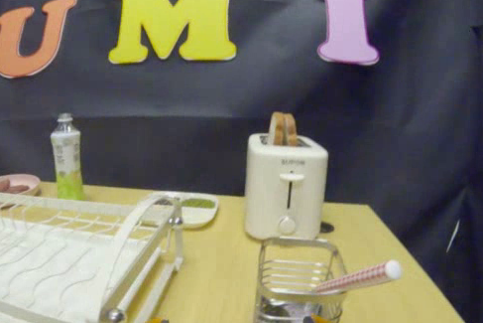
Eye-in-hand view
how far is it the white toaster at [287, 168] to the white dish rack at [40, 262]
Give it in cm.
Answer: 38.2
Exceeds 20 cm in width: the white toaster at [287, 168]?
Answer: no
In this image, which is closer: the white dish rack at [40, 262] or the white toaster at [287, 168]?
Answer: white dish rack
